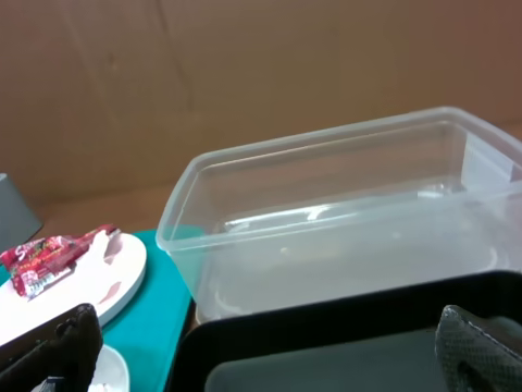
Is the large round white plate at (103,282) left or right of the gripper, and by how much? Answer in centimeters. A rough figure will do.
Left 20 cm.

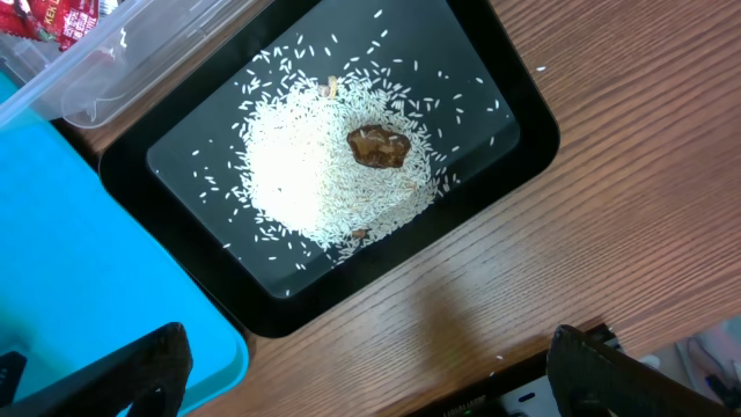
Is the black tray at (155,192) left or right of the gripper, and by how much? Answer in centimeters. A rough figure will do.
Left 17 cm.

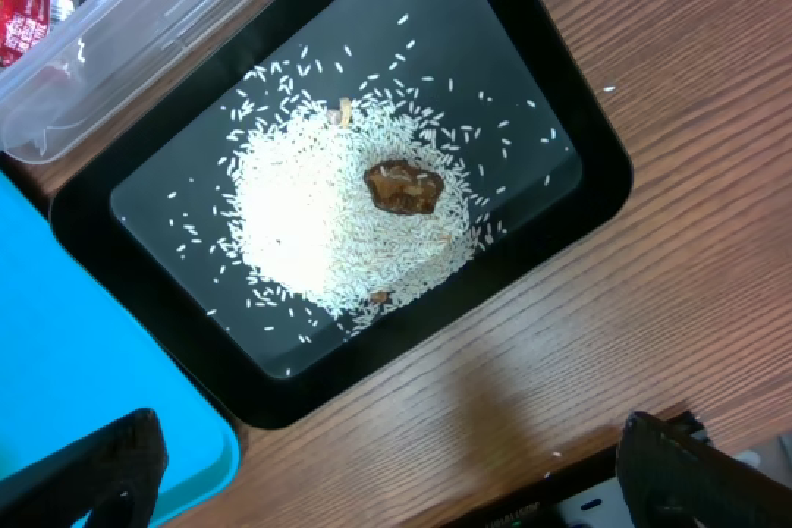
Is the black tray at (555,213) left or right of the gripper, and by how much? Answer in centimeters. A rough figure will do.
Right 10 cm.

